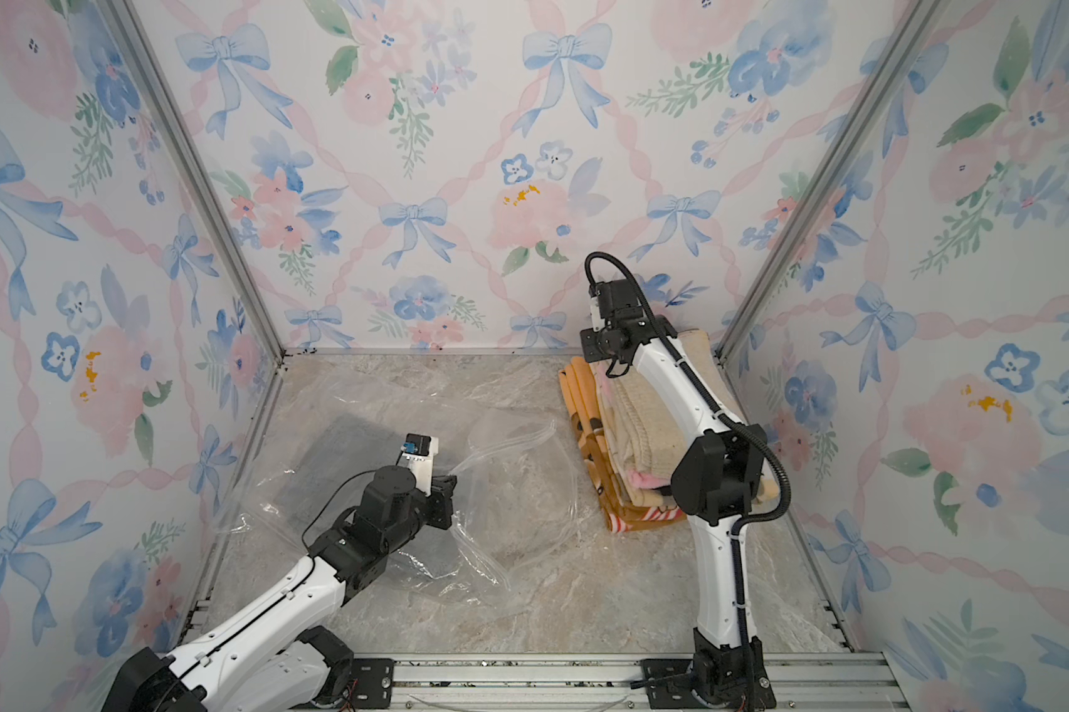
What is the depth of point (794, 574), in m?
0.88
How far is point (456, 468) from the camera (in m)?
0.80
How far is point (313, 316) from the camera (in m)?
1.19
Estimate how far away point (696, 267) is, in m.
1.08
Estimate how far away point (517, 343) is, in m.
1.26
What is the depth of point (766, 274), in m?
1.06
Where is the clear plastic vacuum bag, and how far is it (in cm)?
(518, 484), 99.5 cm
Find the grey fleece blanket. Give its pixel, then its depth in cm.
(331, 452), 98.9 cm
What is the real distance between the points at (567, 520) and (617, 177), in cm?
69.2
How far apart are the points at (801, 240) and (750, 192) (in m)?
0.16
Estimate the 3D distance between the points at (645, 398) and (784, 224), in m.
0.50
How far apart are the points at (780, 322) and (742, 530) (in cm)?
65.7
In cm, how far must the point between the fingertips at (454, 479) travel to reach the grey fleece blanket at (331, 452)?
32.1
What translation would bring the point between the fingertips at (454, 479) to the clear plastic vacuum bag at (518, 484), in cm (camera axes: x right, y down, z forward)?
12.7, 4.0, 18.2
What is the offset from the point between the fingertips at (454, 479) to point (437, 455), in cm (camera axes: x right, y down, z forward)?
-2.4, -5.1, -8.1
